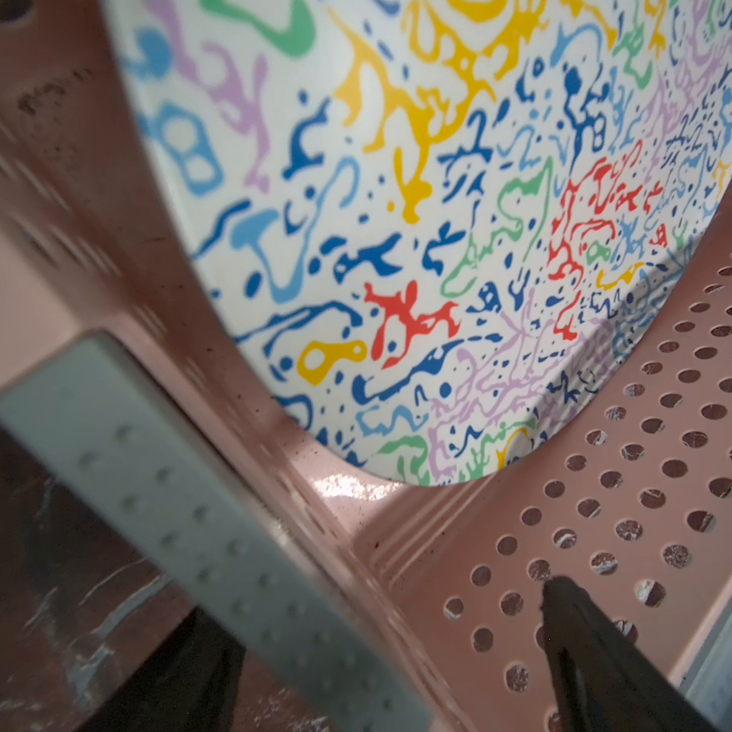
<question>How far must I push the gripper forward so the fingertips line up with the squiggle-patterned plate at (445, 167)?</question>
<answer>4.0 cm</answer>
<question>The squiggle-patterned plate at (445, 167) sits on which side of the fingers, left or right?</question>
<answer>right</answer>
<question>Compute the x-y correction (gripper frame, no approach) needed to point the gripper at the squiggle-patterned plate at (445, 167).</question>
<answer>right by 1.2 cm / up by 8.1 cm</answer>
